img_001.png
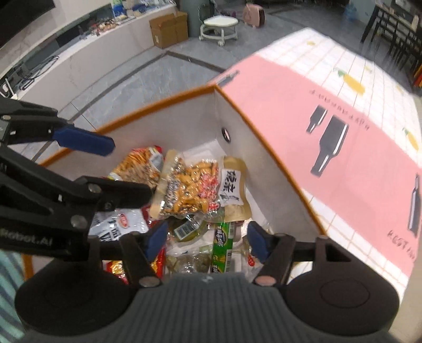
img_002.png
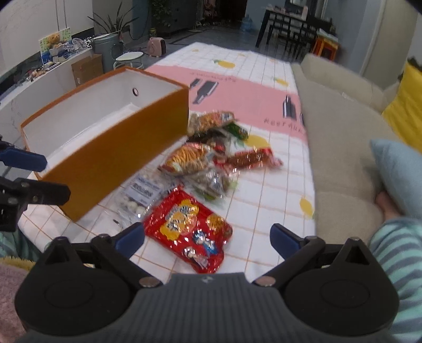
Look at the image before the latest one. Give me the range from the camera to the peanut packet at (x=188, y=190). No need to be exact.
About 22 cm.
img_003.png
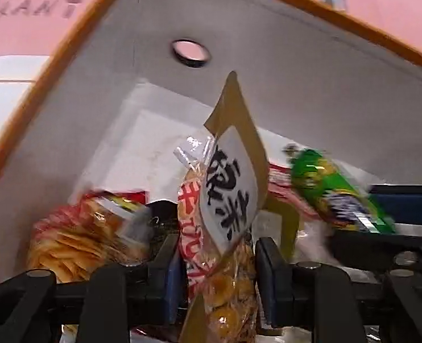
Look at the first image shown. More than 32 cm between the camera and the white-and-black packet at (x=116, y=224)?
No.
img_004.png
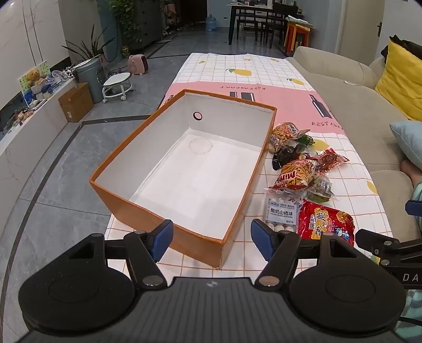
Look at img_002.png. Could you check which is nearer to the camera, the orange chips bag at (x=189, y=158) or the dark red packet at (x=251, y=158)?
The orange chips bag.
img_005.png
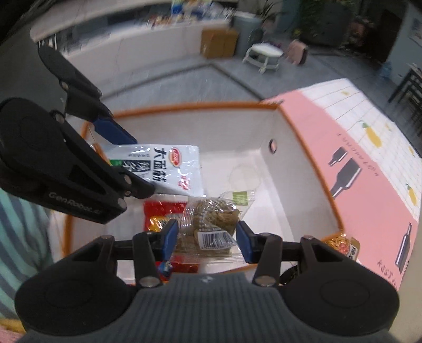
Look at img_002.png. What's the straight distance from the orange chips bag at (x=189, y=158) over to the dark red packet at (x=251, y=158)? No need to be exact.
About 13 cm.
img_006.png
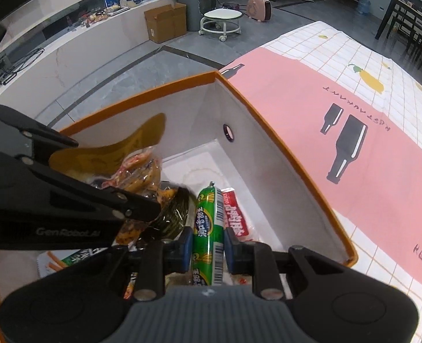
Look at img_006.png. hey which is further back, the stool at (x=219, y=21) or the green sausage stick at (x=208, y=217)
The stool.
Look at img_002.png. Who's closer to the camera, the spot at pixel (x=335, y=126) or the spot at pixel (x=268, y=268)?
The spot at pixel (x=268, y=268).
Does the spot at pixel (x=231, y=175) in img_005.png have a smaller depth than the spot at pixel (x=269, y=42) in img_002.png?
Yes.
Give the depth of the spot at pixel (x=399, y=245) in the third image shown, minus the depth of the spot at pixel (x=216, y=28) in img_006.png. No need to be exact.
-121 cm.
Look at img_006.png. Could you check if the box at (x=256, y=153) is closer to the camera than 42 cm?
Yes.
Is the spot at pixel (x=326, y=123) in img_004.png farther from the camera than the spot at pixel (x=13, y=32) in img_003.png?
Yes.
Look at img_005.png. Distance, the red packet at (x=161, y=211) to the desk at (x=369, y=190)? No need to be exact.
About 46 cm.
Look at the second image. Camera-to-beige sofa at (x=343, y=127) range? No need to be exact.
About 53 cm.
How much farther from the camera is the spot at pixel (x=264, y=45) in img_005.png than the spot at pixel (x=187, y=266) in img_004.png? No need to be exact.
106 cm.
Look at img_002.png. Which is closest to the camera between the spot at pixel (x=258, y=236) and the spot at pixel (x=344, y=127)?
The spot at pixel (x=258, y=236).
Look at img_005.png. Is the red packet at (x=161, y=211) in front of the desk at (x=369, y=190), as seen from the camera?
Yes.
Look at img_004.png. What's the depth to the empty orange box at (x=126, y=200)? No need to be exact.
About 23 cm.
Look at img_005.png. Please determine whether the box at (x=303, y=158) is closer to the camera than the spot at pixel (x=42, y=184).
No.
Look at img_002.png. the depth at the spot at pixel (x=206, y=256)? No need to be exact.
About 25 cm.
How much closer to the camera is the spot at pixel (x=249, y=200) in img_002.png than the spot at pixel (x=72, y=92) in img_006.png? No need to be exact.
76 cm.
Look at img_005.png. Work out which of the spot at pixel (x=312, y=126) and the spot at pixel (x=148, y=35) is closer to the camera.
The spot at pixel (x=312, y=126).
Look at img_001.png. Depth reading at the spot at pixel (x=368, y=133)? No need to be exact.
About 33 cm.
